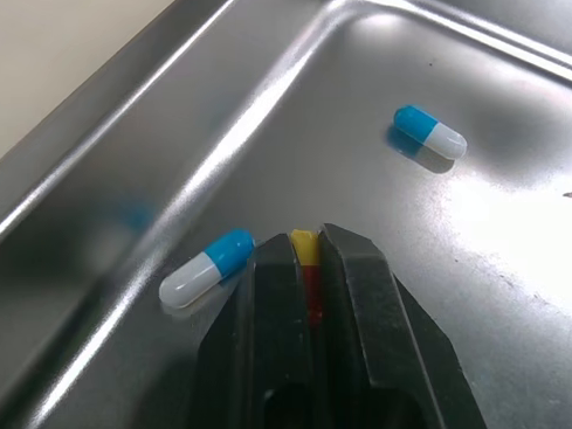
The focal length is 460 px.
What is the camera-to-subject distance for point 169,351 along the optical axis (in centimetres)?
9.1

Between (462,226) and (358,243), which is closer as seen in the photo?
(358,243)

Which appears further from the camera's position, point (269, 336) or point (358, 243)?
point (358, 243)

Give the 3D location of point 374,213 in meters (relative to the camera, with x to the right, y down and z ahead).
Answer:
(0.021, 0.000, 0.112)

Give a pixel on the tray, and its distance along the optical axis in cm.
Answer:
(500, 309), 10.3 cm

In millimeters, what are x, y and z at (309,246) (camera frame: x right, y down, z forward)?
(5, 7, 101)

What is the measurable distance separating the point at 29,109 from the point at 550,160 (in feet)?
0.448

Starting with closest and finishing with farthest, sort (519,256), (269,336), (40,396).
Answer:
(269,336)
(40,396)
(519,256)

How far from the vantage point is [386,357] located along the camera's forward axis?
0.061m

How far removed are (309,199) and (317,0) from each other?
0.068 m

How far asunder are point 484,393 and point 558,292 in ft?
0.104

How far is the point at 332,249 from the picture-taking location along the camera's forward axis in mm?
88

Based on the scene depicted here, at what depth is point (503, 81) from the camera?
140 mm

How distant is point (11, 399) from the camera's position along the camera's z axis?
8.2 cm

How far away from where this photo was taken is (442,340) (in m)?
0.070

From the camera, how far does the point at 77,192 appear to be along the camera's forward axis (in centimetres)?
8.9

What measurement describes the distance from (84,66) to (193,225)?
0.056m

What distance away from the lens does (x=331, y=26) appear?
0.142 m

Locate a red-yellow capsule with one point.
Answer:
(303, 257)
